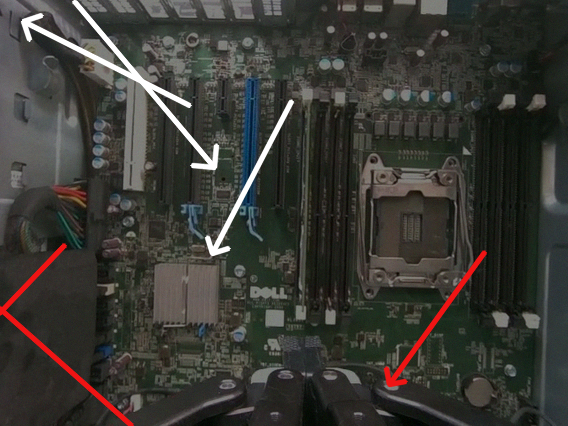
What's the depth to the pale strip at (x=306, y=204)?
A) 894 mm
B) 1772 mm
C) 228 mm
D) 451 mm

C)

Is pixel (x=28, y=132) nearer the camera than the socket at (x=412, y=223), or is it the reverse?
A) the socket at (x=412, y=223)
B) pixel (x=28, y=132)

B)

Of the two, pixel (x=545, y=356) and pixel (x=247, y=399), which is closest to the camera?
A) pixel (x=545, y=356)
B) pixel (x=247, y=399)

B)

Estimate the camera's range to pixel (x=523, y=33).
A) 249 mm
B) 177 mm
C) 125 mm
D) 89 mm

A)

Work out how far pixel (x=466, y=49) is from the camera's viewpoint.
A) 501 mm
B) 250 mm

B)

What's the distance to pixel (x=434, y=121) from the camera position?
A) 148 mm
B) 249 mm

B)

